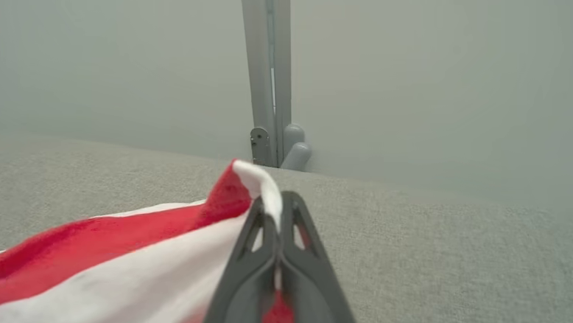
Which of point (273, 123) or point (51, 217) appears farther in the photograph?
point (273, 123)

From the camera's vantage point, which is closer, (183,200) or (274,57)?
(183,200)

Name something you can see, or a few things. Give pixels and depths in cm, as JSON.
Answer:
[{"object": "pale wall", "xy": [493, 44], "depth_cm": 52.3}, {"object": "gray metal post", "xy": [261, 39], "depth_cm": 60.0}]

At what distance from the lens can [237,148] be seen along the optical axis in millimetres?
727

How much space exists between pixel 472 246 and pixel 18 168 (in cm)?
41.7

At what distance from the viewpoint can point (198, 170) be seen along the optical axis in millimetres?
350

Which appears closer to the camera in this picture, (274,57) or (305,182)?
(305,182)

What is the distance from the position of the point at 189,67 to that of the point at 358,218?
0.480m

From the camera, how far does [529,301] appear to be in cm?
22.8

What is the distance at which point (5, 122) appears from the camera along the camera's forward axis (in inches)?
32.77

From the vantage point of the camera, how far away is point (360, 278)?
0.240m

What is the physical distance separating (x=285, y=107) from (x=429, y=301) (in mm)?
475

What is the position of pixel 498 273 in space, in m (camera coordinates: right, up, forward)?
(0.141, -0.074, 0.246)

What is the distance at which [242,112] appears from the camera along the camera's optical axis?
0.682 metres

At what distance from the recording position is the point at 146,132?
75.7cm

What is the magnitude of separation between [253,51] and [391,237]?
437 millimetres

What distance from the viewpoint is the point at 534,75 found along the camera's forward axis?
1.744 ft

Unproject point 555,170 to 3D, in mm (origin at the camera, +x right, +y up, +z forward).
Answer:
(427, -15, 596)
